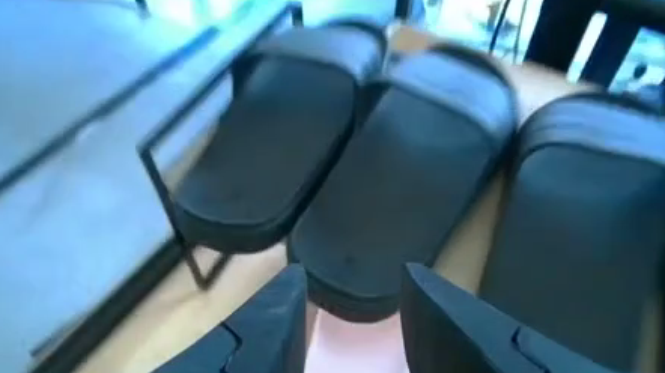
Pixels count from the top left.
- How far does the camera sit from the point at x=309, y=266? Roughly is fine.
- Approximately 0.25 meters.
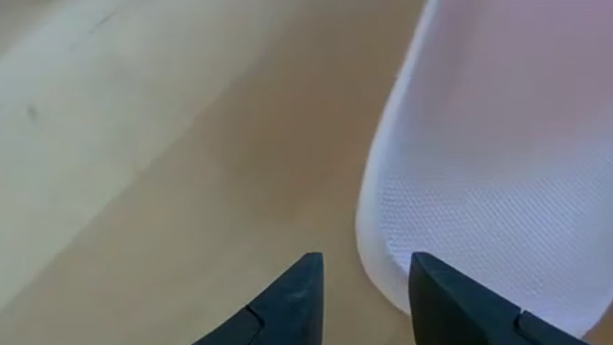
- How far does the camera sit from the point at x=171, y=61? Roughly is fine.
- Approximately 0.16 meters.
